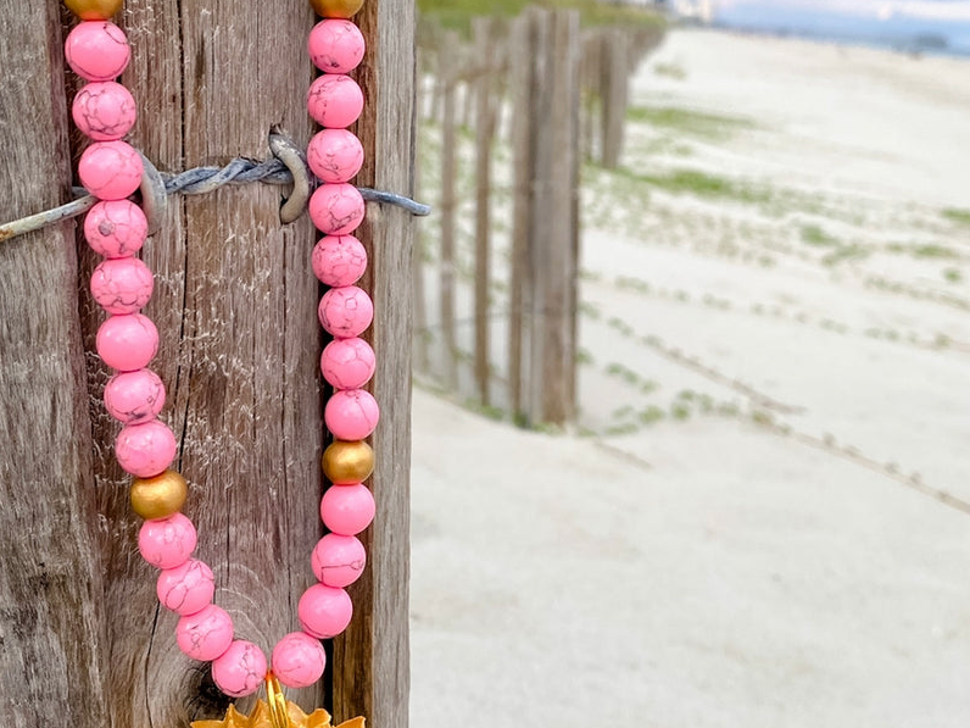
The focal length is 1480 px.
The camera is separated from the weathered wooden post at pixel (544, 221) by 11.5 feet.
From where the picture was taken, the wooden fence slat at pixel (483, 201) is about 11.9 feet away.
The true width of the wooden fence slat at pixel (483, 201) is 0.1 feet.
